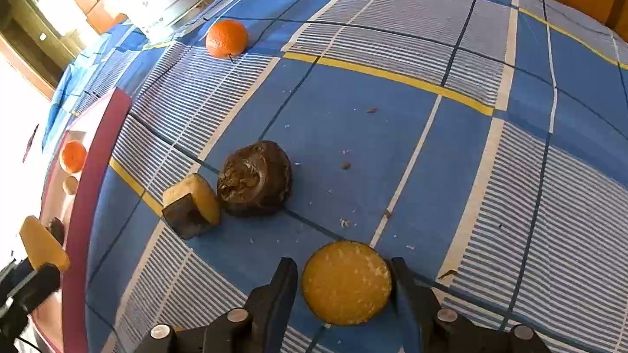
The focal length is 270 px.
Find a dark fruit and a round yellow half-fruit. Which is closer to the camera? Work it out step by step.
Dark fruit: pixel (255, 177), depth ≈ 12.9 cm
Round yellow half-fruit: pixel (345, 282), depth ≈ 9.8 cm
Depths: 9.8 < 12.9
Closer to the camera: round yellow half-fruit
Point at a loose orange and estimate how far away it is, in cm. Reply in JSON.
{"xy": [226, 38], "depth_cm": 18.4}
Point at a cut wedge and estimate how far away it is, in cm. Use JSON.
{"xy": [190, 205], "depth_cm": 12.4}
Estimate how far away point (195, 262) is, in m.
0.141
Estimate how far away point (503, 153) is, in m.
0.130
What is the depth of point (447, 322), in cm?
7.2
